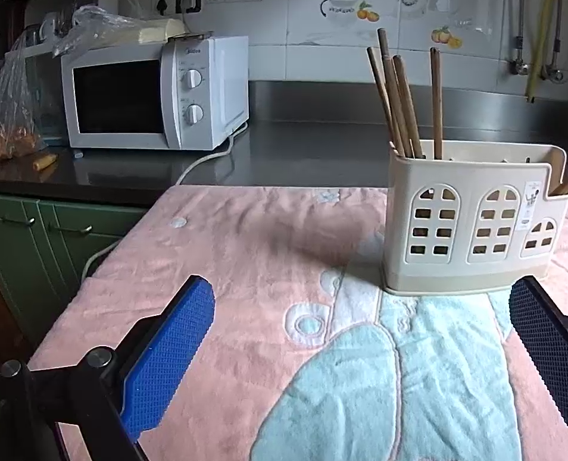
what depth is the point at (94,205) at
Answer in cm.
About 69.8 centimeters from the camera.
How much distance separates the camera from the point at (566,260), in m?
The point at (566,260) sits about 0.359 meters away.
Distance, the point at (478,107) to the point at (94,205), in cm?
I get 107.9 centimeters.
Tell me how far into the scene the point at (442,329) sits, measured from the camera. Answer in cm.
I'd say 30.2 centimeters.
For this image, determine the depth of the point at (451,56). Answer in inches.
36.2 inches.
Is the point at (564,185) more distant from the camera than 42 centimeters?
No
